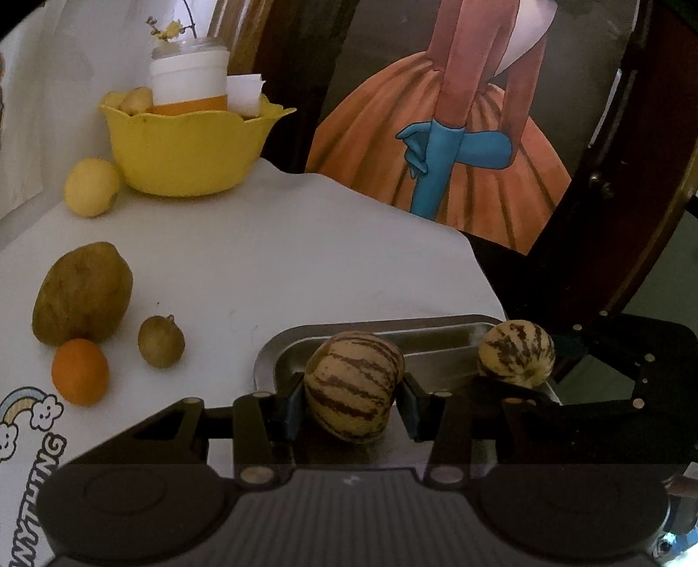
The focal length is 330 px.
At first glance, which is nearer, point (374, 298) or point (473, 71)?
point (374, 298)

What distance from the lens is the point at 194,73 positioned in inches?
8.60

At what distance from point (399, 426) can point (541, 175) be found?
0.718 metres

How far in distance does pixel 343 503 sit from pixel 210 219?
0.288 meters

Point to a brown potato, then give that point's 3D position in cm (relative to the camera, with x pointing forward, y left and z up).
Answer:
(83, 295), at (12.1, 13.4, 0.4)

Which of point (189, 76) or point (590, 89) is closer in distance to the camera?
point (189, 76)

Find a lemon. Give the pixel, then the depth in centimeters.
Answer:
(92, 186), 20.3 centimeters

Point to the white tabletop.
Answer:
[262,262]

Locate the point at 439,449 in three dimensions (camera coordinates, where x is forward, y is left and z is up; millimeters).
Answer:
(72, -22, -37)

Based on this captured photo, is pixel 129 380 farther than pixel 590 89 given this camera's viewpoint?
No

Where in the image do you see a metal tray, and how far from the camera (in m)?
(284, 349), 0.178 m

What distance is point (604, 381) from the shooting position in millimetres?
574

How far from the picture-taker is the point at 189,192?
0.278m

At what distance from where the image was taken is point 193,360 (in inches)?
6.53

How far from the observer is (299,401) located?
0.422 feet

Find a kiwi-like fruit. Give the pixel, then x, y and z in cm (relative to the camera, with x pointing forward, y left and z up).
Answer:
(160, 343), at (14.5, 9.8, -2.1)

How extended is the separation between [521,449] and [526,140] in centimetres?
73.2

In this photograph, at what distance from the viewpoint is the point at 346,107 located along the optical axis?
0.557 meters

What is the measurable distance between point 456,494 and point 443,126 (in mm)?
676

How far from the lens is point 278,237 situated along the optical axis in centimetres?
28.9

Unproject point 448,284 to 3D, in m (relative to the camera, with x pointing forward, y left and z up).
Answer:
(0.323, -0.099, 0.019)

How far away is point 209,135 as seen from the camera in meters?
0.231

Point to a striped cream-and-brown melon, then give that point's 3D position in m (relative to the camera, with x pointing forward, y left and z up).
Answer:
[354, 391], at (0.130, -0.001, -0.036)
